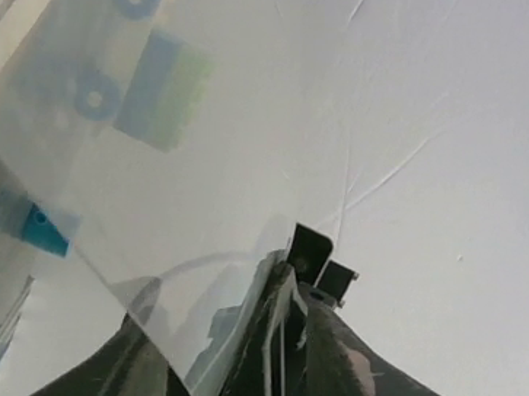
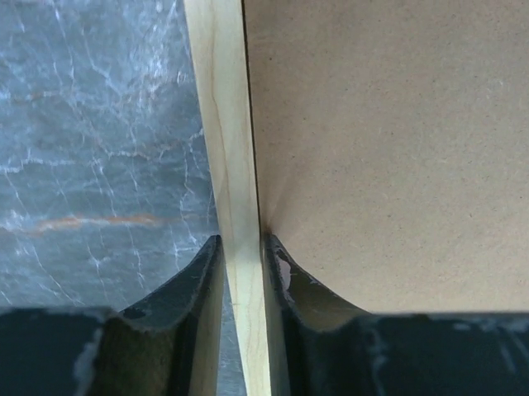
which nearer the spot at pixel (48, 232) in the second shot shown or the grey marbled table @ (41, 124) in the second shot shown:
the grey marbled table @ (41, 124) in the second shot shown
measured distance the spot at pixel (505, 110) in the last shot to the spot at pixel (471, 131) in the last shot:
0.5 in
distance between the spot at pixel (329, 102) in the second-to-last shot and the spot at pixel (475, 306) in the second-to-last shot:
10.0 in
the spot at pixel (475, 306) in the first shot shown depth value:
24.7 in
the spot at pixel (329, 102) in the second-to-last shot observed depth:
21.9 in
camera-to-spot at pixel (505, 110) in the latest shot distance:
5.2 in
